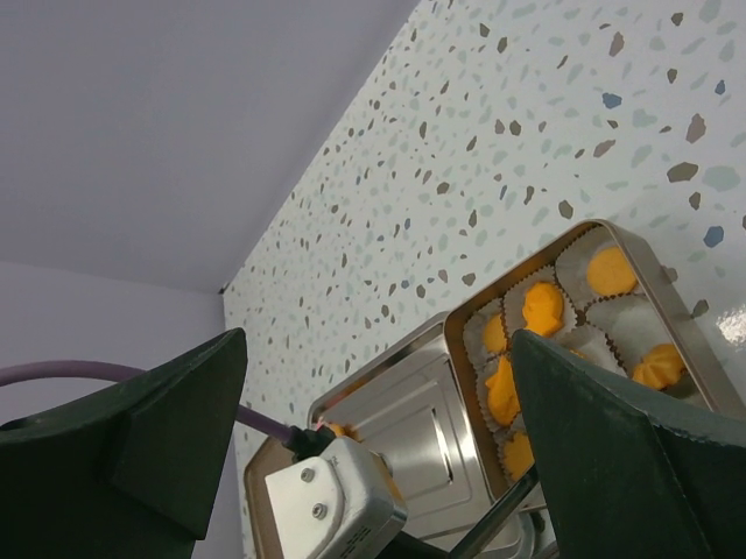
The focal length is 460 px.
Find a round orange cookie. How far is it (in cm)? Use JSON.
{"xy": [610, 274], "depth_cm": 36.9}
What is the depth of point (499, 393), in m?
0.416
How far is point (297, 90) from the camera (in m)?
0.770
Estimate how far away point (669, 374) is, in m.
0.312
